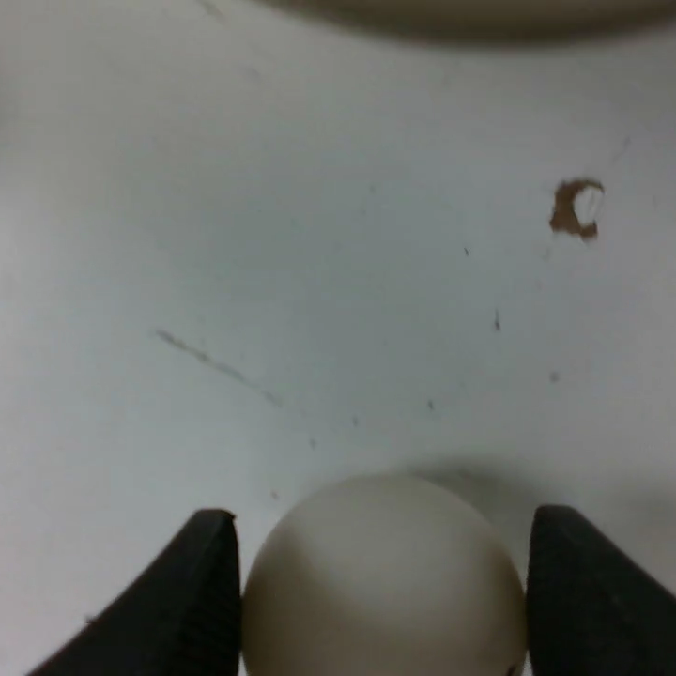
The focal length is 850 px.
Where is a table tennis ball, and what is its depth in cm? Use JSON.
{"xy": [384, 594], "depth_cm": 10.6}
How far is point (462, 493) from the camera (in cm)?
14.0
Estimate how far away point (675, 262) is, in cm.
13.8
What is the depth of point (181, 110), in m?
0.133
